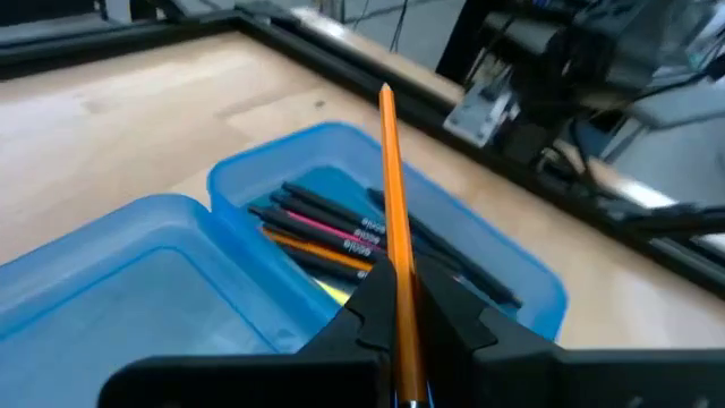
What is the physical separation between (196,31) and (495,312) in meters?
0.469

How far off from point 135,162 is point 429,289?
263 mm

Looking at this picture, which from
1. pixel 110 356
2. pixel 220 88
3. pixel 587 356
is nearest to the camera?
pixel 587 356

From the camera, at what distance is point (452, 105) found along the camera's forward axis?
0.473 metres

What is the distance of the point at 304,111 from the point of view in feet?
1.276

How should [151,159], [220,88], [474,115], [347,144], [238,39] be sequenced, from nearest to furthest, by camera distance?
[151,159], [347,144], [220,88], [474,115], [238,39]

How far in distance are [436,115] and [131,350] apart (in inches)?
15.39

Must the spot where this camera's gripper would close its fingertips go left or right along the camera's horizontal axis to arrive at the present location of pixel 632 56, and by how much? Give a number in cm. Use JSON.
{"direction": "right", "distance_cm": 20.8}

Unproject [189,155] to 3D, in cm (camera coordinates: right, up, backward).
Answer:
(-13.8, 4.2, -28.9)

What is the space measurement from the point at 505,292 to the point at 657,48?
234 mm

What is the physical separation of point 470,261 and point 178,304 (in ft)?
0.649

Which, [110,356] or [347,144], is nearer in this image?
[110,356]

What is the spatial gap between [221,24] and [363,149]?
0.947 ft

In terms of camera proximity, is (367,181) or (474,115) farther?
(474,115)

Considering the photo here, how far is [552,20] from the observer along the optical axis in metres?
0.319

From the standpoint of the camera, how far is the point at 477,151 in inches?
16.41

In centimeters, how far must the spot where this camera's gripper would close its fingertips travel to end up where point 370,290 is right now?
2.7

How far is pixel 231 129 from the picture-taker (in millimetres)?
328

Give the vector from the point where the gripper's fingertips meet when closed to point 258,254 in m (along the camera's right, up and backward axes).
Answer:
(-0.067, -0.005, -0.087)

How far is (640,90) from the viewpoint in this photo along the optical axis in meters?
0.311

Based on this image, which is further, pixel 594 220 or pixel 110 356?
pixel 594 220

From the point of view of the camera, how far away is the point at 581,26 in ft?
0.986

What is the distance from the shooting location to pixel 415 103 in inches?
18.01

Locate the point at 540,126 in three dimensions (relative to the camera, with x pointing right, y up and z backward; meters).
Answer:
(0.188, 0.088, -0.392)

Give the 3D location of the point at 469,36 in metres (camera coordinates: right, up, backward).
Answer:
(0.206, 0.339, -0.721)

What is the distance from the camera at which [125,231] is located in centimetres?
19.4

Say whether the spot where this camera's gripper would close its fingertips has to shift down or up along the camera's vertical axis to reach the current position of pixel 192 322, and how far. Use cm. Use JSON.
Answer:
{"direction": "down", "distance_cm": 4.0}
